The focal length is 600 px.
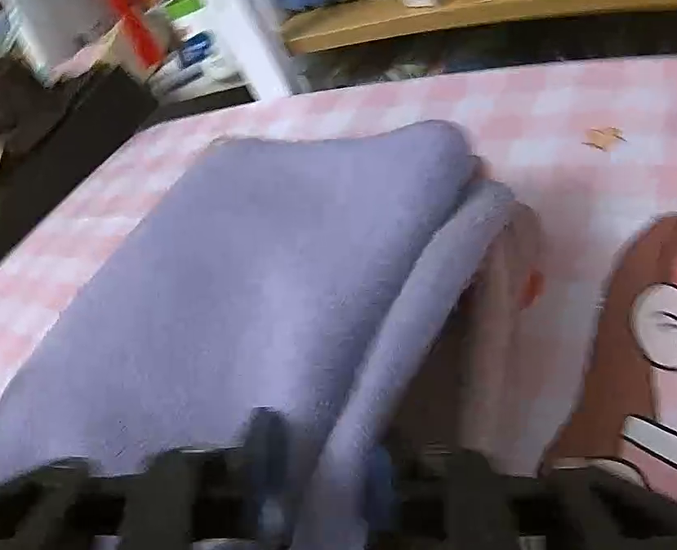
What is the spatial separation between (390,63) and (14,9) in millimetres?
532

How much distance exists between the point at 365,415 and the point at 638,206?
0.179 meters

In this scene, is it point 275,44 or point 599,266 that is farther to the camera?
point 275,44

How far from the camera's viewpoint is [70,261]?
42.7 centimetres

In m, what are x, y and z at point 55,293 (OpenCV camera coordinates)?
(-0.199, 0.013, 0.397)

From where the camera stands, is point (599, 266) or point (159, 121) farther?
point (159, 121)

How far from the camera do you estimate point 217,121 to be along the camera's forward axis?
20.26 inches

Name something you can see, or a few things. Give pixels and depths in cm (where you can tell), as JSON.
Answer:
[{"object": "pink checked table cover", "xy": [623, 102], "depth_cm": 29.3}, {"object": "folded lavender cloth", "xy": [239, 298]}]

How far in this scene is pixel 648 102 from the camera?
28.4 cm

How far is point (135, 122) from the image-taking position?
62.2cm

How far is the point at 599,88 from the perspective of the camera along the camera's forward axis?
1.024 ft

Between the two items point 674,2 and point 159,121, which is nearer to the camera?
point 674,2

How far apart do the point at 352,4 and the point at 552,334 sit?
385 mm

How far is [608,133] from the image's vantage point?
279 millimetres

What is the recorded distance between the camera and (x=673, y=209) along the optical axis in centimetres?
22.2

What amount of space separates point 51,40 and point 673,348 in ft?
2.655

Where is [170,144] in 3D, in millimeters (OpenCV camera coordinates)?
(-151, -119, 529)

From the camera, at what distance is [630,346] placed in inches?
7.32
